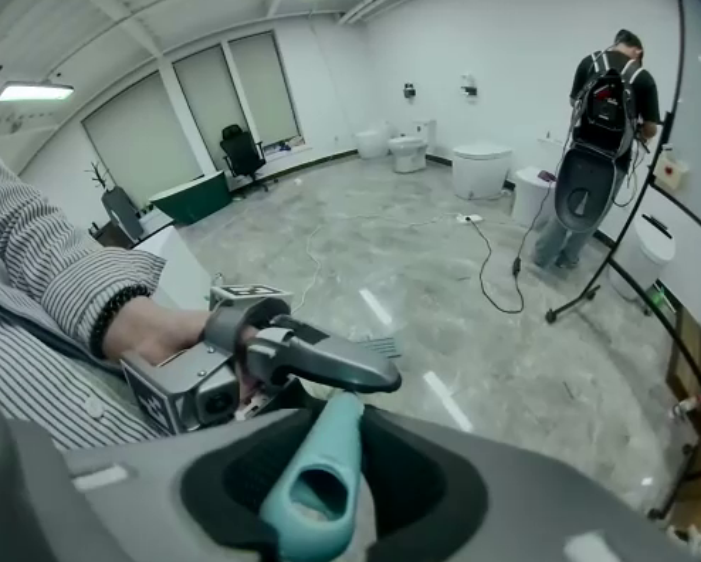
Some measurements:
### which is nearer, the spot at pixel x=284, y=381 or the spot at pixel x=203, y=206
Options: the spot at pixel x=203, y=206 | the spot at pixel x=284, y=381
the spot at pixel x=284, y=381

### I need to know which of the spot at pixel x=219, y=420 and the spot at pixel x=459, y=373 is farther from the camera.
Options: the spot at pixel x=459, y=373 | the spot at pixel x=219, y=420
the spot at pixel x=459, y=373

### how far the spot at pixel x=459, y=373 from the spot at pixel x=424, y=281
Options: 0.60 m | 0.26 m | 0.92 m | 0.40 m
0.60 m

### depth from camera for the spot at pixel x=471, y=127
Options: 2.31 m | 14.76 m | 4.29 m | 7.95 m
2.31 m

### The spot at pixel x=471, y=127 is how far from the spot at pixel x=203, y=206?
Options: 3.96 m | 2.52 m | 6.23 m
3.96 m

